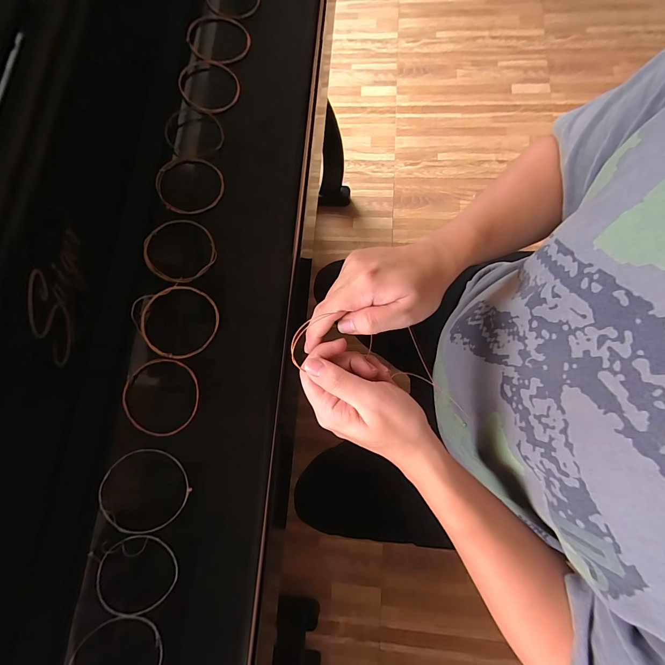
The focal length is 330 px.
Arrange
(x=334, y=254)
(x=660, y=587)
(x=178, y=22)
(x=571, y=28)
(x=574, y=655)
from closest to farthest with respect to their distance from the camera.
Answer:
(x=660, y=587) < (x=574, y=655) < (x=178, y=22) < (x=334, y=254) < (x=571, y=28)

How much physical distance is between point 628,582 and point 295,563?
1.01 meters

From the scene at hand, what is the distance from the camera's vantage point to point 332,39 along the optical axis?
1.31m

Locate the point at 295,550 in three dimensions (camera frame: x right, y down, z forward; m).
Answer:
(-0.112, 0.667, 0.993)

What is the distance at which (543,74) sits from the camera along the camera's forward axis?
49.22 inches

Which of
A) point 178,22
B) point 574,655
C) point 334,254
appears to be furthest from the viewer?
point 334,254

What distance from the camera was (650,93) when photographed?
221 mm

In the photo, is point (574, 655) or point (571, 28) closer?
point (574, 655)

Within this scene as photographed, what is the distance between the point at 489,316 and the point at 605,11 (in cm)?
182.2

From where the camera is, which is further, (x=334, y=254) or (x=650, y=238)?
(x=334, y=254)

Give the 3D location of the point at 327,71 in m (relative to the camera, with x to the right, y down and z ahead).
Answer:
(-0.021, -1.051, 1.312)

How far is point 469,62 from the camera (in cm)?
125.9

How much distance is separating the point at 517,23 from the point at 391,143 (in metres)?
0.71

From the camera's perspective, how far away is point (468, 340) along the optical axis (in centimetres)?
37.6

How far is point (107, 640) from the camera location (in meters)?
0.28

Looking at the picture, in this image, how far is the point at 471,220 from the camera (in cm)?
30.2

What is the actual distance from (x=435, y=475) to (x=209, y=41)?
0.55m

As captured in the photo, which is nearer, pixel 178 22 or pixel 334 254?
pixel 178 22

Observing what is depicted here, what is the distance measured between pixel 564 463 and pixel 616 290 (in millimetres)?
113

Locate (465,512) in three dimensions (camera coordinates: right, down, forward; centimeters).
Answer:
(10.1, 13.6, 24.6)

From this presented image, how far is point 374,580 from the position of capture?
983 millimetres

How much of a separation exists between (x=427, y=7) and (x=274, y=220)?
1418 mm

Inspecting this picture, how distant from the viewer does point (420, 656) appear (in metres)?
0.93
